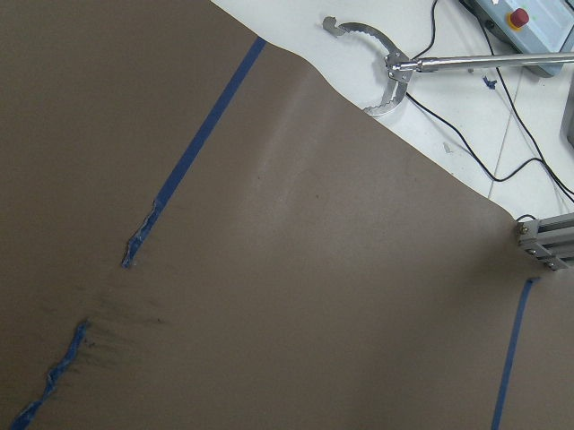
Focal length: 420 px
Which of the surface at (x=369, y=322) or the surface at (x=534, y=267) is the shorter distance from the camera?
The surface at (x=369, y=322).
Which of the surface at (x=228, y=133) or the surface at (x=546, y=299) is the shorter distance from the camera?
The surface at (x=228, y=133).
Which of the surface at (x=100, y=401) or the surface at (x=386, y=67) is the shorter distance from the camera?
The surface at (x=100, y=401).
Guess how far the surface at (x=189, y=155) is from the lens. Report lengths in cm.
36.1 centimeters.
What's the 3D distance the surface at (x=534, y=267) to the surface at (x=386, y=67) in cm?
33.7 centimeters.
